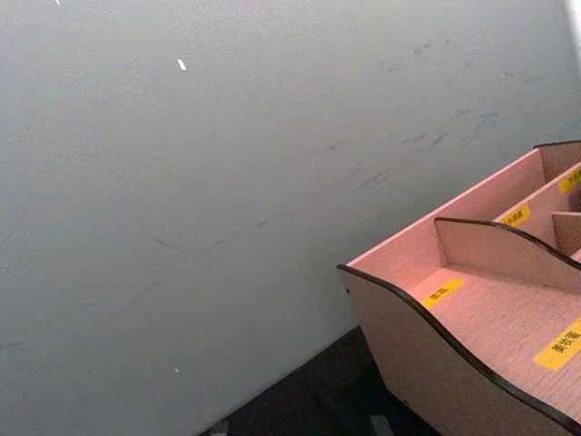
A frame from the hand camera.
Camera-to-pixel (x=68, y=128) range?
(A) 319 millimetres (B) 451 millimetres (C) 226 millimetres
A

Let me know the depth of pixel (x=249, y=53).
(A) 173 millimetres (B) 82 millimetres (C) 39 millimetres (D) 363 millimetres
D

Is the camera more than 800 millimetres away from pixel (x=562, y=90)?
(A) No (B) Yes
A

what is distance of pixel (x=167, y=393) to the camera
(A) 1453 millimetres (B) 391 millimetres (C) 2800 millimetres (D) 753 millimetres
B

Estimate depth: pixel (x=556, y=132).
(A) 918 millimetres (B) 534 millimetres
B

